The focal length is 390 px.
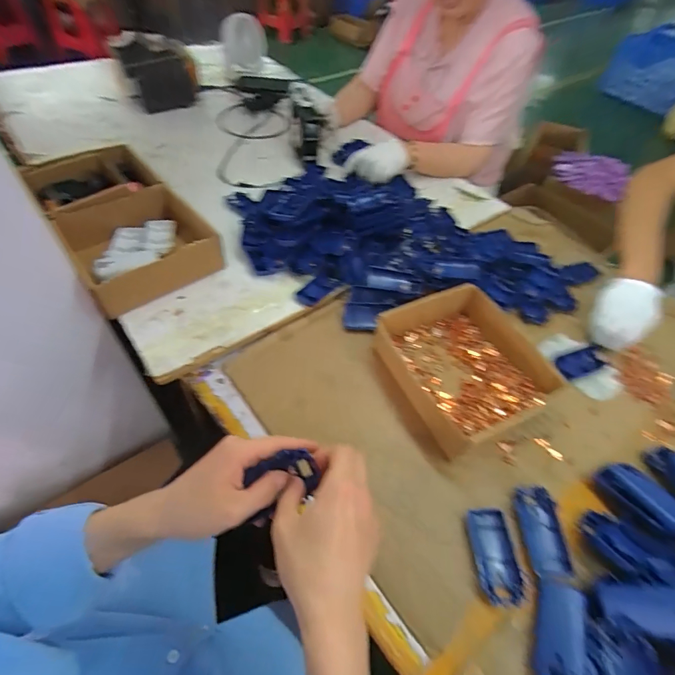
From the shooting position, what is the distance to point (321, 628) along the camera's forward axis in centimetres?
25.5

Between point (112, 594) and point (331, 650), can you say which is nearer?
point (331, 650)

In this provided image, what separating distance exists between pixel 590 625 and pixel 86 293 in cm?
74.2

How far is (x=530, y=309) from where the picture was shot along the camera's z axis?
695 mm

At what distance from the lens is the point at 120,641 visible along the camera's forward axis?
1.355 ft

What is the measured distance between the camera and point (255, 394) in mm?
559

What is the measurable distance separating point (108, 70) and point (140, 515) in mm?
1155

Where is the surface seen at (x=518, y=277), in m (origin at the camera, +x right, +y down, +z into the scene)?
(0.326, -0.108, 0.709)

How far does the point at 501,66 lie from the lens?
2.852 feet

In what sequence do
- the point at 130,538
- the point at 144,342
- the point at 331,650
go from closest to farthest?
the point at 331,650 → the point at 130,538 → the point at 144,342

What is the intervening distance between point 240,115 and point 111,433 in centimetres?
83.9

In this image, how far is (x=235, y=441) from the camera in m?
0.356

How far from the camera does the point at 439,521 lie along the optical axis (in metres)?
0.463

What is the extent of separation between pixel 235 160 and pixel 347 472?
79.3cm

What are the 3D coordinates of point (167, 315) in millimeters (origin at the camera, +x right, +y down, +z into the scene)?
(-263, -34, 607)

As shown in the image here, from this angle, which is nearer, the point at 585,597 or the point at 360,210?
the point at 585,597

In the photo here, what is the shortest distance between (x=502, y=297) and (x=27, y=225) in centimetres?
71.1

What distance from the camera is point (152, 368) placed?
0.539 meters

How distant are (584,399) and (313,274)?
1.533 feet

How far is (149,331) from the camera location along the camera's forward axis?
1.926 ft

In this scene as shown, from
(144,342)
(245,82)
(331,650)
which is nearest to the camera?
(331,650)

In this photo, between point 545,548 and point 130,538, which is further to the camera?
point 545,548

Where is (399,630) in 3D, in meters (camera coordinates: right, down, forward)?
(0.064, 0.302, 0.405)
